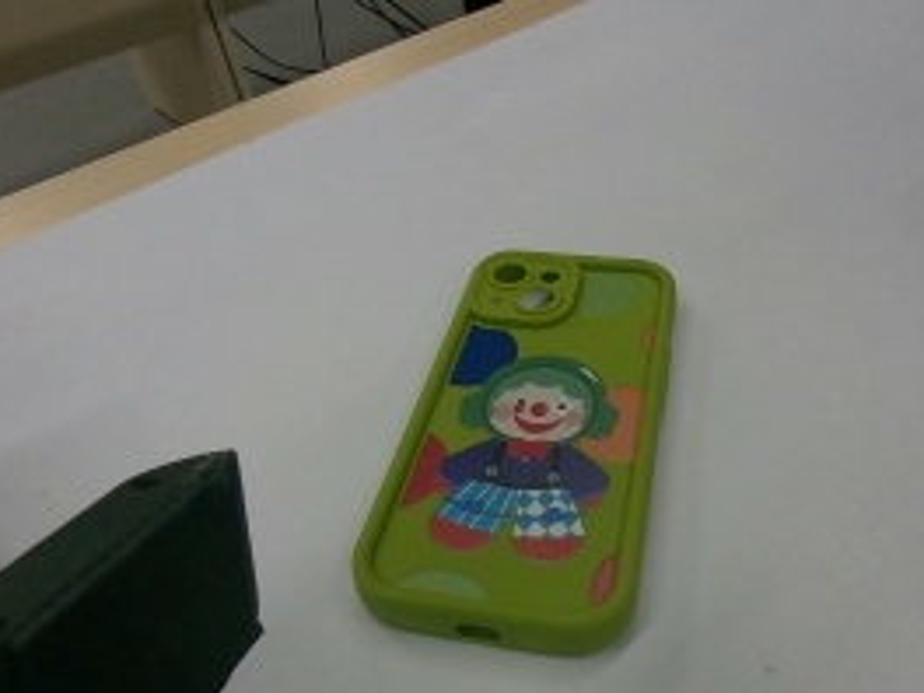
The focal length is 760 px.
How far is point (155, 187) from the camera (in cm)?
37.6
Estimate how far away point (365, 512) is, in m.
0.229
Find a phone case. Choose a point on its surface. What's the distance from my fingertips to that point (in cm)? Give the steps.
Where the fingertips would meet: pixel (624, 470), depth ~ 11.4 cm
Phone case: pixel (505, 530), depth ~ 20.9 cm
Forward = object depth - fingertip depth = 20.9 - 11.4 = 9.5 cm
Right of the fingertips ~ -2.4 cm
Down from the fingertips ~ 2.3 cm
Total distance = sqrt(forward**2 + right**2 + down**2) = sqrt(9.5**2 + (-2.4)**2 + 2.3**2) = 10.1 cm
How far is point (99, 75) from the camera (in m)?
2.094
